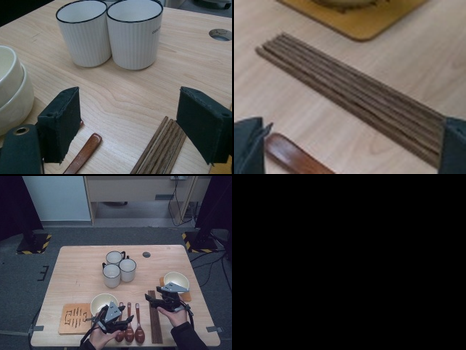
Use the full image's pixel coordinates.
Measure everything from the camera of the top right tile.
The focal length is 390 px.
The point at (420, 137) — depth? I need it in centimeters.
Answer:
Around 25.0 centimeters.
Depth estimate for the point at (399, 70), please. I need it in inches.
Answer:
Around 12.1 inches.
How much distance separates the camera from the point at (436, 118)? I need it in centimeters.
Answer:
Around 26.5 centimeters.
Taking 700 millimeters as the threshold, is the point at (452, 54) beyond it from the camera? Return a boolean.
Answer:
False
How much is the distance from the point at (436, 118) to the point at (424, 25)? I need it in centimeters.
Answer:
Around 12.3 centimeters.
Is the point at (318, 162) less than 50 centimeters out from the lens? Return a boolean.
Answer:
True
